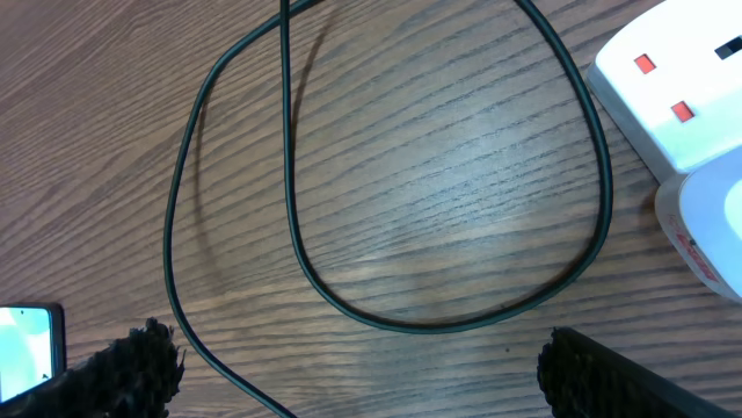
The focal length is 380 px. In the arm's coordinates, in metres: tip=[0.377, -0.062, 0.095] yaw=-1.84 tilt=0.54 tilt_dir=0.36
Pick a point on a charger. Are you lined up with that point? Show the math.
Charger: pixel (666, 70)
Where the gripper would land: (436, 276)
Error right in the image ≈ 0.089 m
Error up in the image ≈ 0.087 m
Image right, in the arm's axes = (cos(yaw), sin(yaw)) = (cos(-1.84), sin(-1.84)) = (-0.266, -0.964)
Image up, in the arm's axes = (-sin(yaw), cos(yaw)) = (0.964, -0.266)
Move = error right × image right + error up × image up = 0.089 × (-0.266, -0.964) + 0.087 × (0.964, -0.266) = (0.060, -0.109) m
Goal = tip + move = (0.377, -0.062) + (0.060, -0.109) = (0.437, -0.171) m
Length of the move = √(0.060² + (-0.109)²) = 0.124 m
Lined up (within 0.02 m)? 0.124 ≥ 0.02, so no
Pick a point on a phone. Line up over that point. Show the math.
Phone: pixel (31, 321)
Where the gripper would land: (436, 276)
Error right in the image ≈ -0.322 m
Error up in the image ≈ -0.057 m
Image right, in the arm's axes = (cos(yaw), sin(yaw)) = (cos(-1.84), sin(-1.84)) = (-0.266, -0.964)
Image up, in the arm's axes = (-sin(yaw), cos(yaw)) = (0.964, -0.266)
Move = error right × image right + error up × image up = -0.322 × (-0.266, -0.964) + (-0.057) × (0.964, -0.266) = (0.031, 0.326) m
Goal = tip + move = (0.377, -0.062) + (0.031, 0.326) = (0.408, 0.264) m
Length of the move = √(0.031² + 0.326²) = 0.327 m
Lined up to begin with (within 0.02 m)? 0.327 ≥ 0.02, so no
